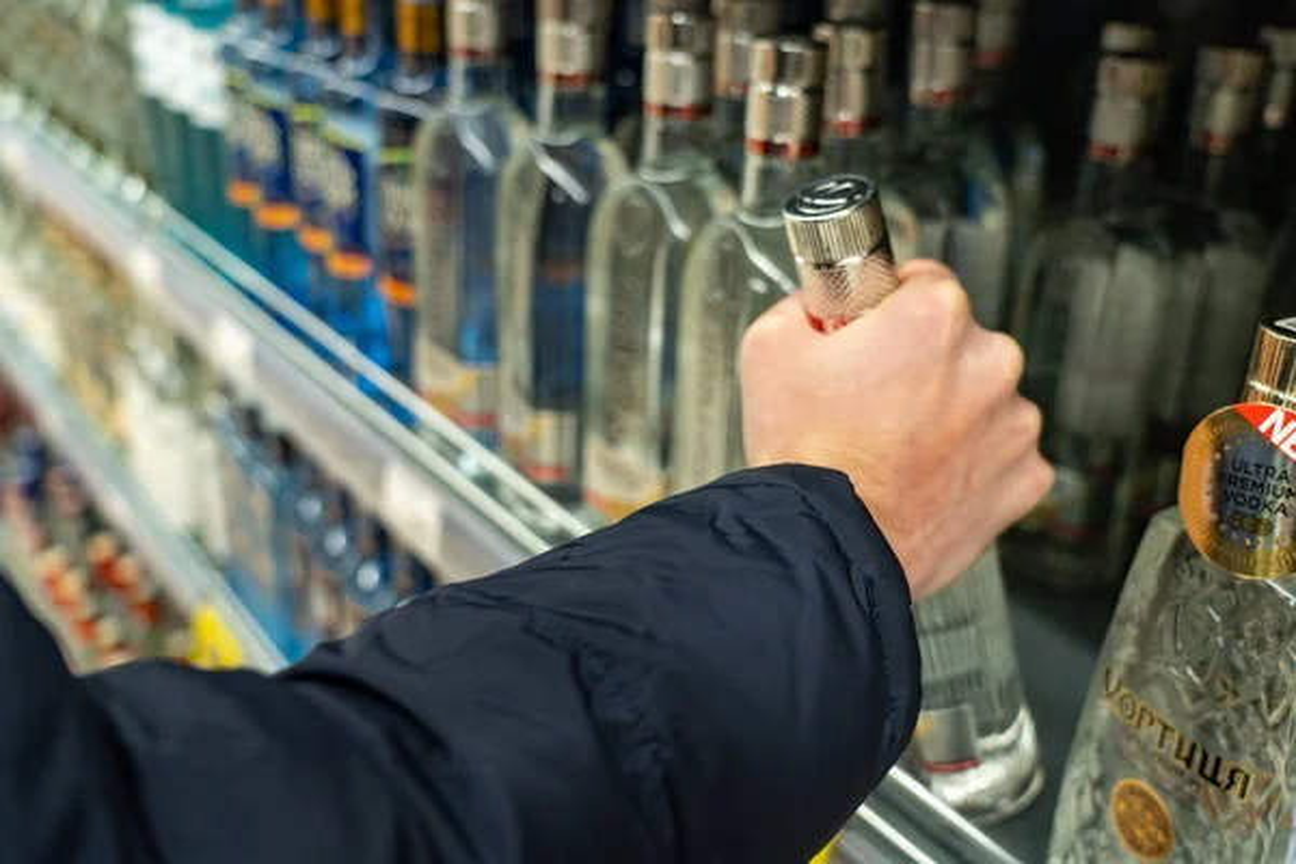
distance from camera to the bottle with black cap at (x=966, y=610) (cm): 89.0
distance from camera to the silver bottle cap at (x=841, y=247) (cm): 79.3
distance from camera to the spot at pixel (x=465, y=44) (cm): 112.7
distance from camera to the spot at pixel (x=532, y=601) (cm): 73.4
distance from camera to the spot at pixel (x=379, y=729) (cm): 68.5
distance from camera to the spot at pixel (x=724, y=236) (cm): 95.4
